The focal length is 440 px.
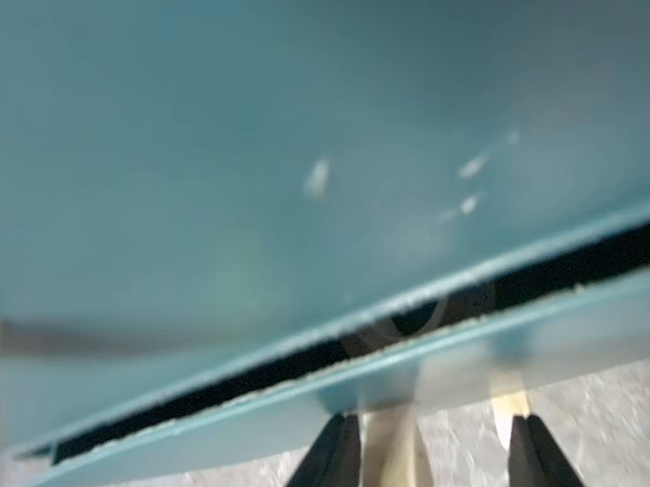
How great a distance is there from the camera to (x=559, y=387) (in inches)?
6.92

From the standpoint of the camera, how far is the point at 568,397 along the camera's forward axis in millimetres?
173

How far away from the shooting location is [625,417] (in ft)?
0.515

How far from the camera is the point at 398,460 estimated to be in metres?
0.092

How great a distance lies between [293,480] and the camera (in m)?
0.080

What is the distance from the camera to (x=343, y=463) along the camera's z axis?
0.288 ft

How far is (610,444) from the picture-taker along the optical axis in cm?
15.9

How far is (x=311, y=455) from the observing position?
0.279ft
